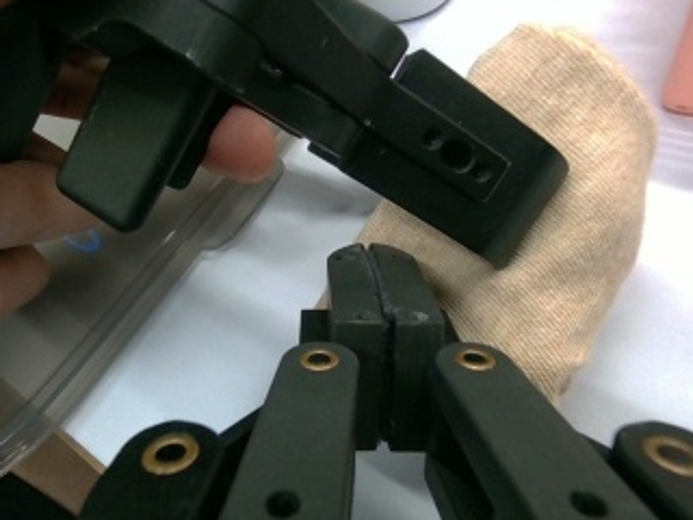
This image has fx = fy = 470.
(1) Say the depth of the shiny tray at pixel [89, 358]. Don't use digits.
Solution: Thirteen centimetres
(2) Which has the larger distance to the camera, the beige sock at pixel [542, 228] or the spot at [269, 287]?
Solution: The spot at [269, 287]
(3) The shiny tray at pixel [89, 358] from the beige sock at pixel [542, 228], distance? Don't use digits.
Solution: Twelve centimetres
